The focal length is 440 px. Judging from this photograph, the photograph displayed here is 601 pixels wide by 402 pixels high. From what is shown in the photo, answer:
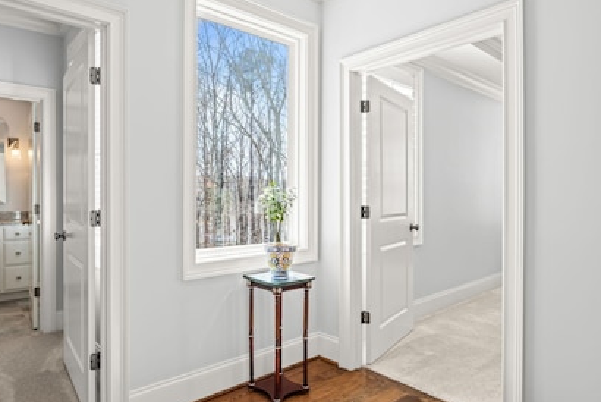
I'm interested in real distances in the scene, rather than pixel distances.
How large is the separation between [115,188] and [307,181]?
1.38 m

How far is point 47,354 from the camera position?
3.09 m

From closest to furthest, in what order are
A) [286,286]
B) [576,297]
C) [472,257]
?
[576,297]
[286,286]
[472,257]

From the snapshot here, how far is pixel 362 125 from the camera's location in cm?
302

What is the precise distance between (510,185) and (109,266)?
197cm

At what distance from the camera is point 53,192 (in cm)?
360

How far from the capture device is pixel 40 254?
143 inches

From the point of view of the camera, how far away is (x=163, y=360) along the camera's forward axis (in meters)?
2.30

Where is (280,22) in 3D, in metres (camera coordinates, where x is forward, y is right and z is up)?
(2.89, -0.14, 1.18)

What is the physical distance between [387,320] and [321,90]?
1.76 metres

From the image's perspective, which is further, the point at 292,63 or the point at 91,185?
the point at 292,63

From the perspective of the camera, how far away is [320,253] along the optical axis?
10.3 feet

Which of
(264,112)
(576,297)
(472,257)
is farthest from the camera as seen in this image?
(472,257)

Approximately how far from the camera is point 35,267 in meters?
3.70

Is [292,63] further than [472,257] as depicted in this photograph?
No

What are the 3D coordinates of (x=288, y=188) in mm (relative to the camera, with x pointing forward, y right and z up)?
(3105, -101, 89)

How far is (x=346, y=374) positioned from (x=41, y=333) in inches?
103

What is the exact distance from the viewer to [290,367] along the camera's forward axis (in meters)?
2.98

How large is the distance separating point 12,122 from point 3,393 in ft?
11.4

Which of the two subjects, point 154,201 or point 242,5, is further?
point 242,5

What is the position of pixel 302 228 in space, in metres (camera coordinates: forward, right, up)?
(3.07, 0.00, -0.19)

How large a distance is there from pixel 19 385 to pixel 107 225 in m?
1.40

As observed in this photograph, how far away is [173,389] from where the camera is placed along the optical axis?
7.67ft
